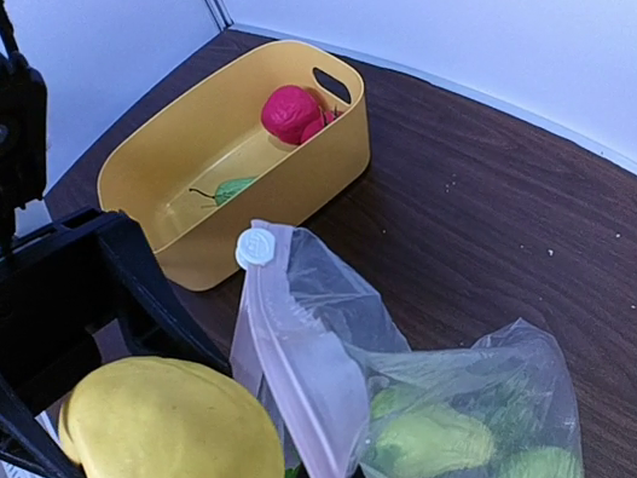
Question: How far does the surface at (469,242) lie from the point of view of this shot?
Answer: Roughly 16.1 inches.

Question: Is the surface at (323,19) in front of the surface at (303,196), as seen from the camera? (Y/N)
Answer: N

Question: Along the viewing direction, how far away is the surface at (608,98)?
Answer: The depth is 14.8 inches.

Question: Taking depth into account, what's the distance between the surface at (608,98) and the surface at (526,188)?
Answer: Somewhere around 6.1 inches.

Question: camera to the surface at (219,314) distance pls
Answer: Approximately 17.5 inches.

